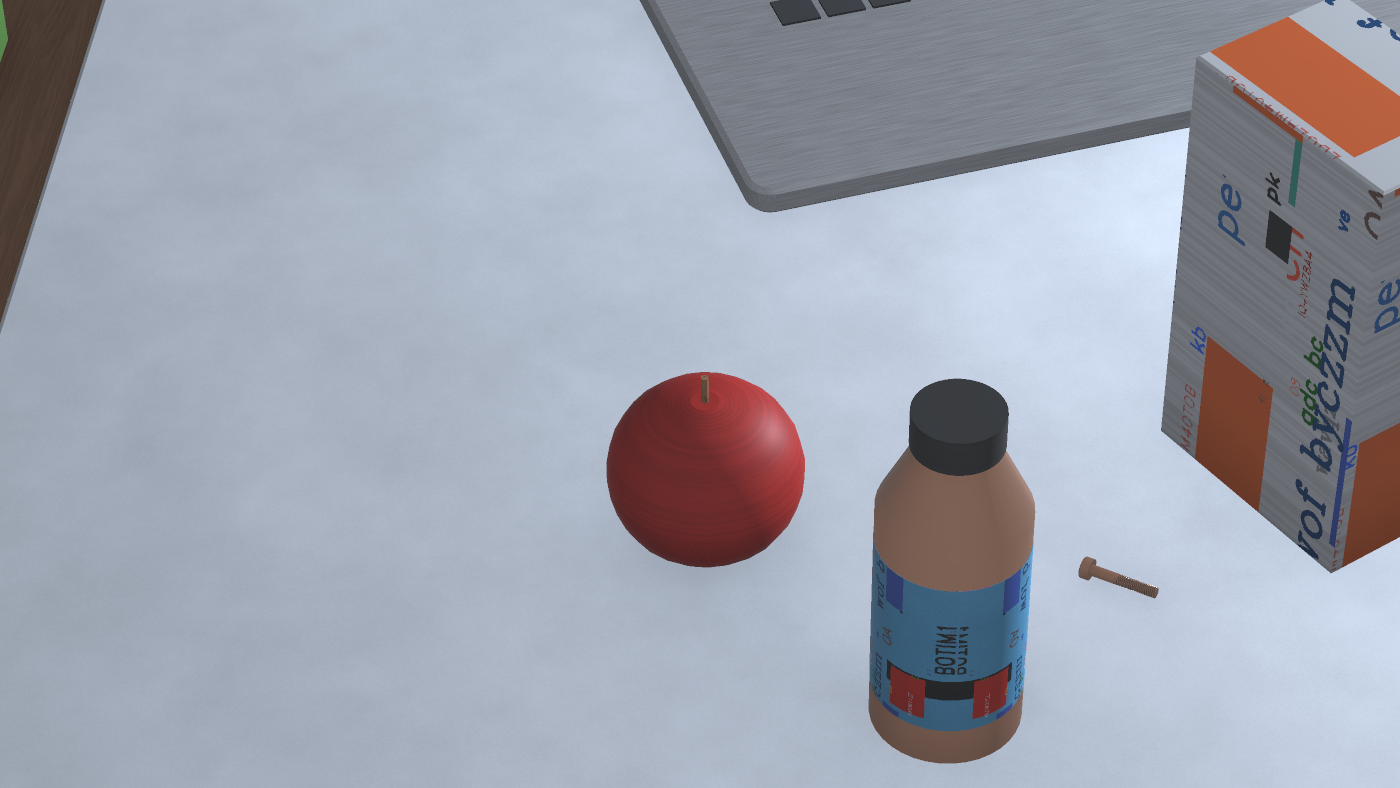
(1) What's the spatial distance between the point at (859, 42) and the point at (987, 535)? (in centimeters) Spell it out.
Solution: thirty-eight centimetres
(2) Depth reading at the bolt located at (1114, 578)? (in centimeters) Spell it out.
Solution: one hundred twenty-seven centimetres
(3) How far is the bottle located at (951, 581) located from the bolt located at (1114, 578)? (in centimeters) Spell it out.
Solution: thirteen centimetres
(4) how far away is the point at (961, 622) from the point at (4, 786)
(in centimeters) Spell it out.
Solution: thirty-one centimetres
(5) I wonder if the bottle located at (951, 581) is further away from the camera than the point at (910, 337).
Solution: no
(6) Given 300 centimetres, is the point at (893, 527) nearer the camera than that?
Solution: yes
(7) How far away does the point at (987, 535) sit from the point where this was shot? (in centimeters) Spell it out.
Solution: one hundred fifteen centimetres
(8) What's the length of the vector from the point at (910, 337) to the point at (1271, 120)? (in centimeters) Spell it out.
Solution: twenty-one centimetres
